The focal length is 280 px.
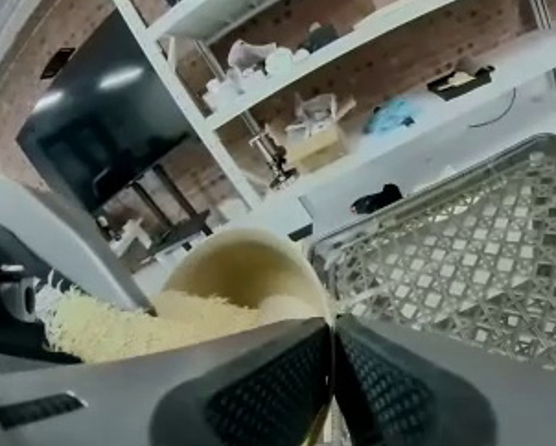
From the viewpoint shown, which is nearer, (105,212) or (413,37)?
(413,37)

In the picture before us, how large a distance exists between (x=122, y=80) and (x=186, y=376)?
4.659 feet

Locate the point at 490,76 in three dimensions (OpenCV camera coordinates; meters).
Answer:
(0.879, -0.600, 0.843)

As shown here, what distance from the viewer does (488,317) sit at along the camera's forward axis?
0.952 ft

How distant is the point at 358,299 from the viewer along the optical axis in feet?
1.511

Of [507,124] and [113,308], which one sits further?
[507,124]

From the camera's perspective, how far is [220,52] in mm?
1396

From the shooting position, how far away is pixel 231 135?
1663mm

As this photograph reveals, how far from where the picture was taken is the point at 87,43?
103.3cm

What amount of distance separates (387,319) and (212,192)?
1.671 m

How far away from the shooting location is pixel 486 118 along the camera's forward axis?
131.0 centimetres

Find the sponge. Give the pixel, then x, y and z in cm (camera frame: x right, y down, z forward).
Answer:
[120,330], at (-5.3, 3.6, 8.9)

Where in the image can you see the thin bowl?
(234, 264)

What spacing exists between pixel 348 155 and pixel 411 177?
56.5 cm

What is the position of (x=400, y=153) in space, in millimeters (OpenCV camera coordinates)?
(731, -407, 1521)

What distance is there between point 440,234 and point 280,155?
0.864 metres

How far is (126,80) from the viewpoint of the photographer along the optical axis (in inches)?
43.88

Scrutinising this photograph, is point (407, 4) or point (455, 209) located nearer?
point (455, 209)

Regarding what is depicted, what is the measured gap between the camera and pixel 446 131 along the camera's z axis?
1421 millimetres
